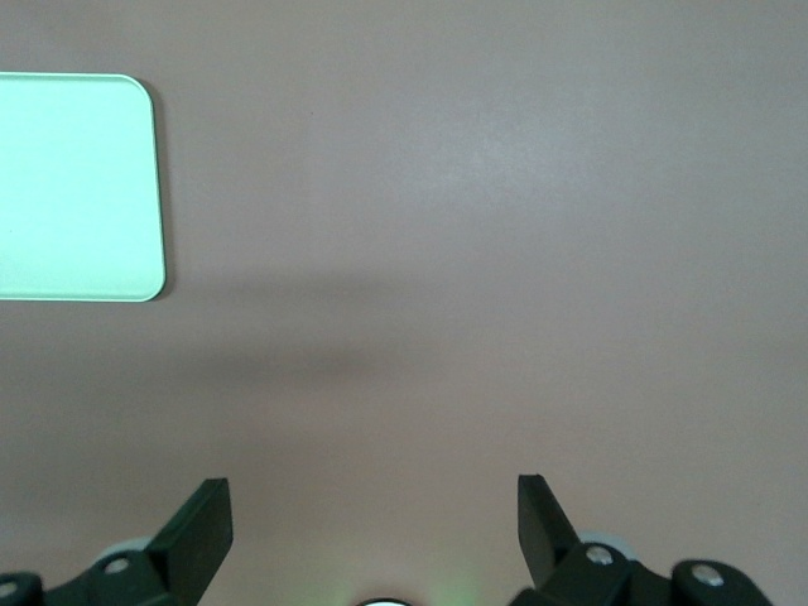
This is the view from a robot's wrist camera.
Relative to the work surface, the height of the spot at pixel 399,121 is 0.0 centimetres.
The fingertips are 45.0 centimetres off the work surface.
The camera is 59.8 centimetres above the work surface.
